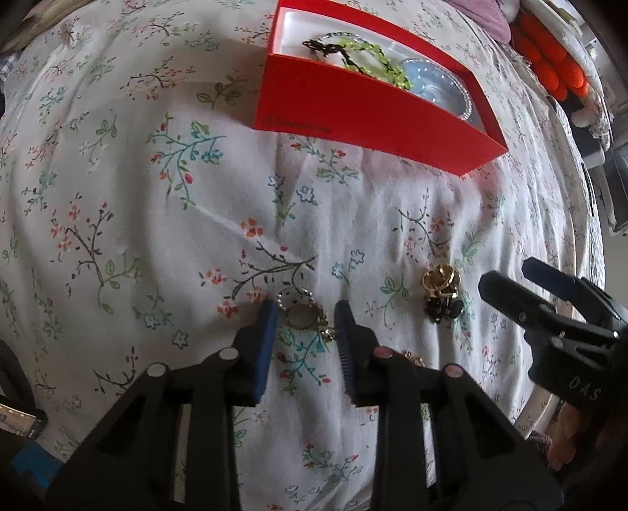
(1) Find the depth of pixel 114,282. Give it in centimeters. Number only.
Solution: 9.7
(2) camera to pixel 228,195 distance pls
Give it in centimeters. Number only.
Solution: 11.7
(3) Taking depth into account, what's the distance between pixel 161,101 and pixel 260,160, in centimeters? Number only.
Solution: 7.7
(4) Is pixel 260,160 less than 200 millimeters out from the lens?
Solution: Yes
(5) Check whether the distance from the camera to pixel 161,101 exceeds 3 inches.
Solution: Yes
